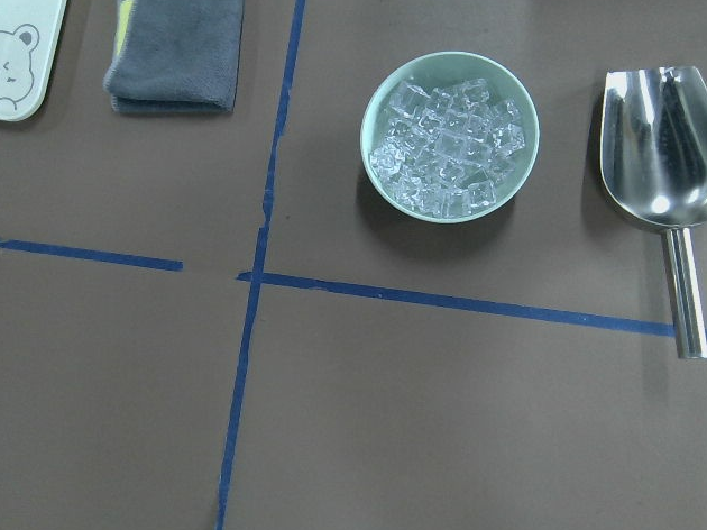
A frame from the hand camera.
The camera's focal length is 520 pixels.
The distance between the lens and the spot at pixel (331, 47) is 0.48 m.
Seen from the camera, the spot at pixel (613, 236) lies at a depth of 0.43 m.
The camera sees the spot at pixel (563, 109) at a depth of 0.44 m.
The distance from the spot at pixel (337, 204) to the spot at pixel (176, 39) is 0.22 m.
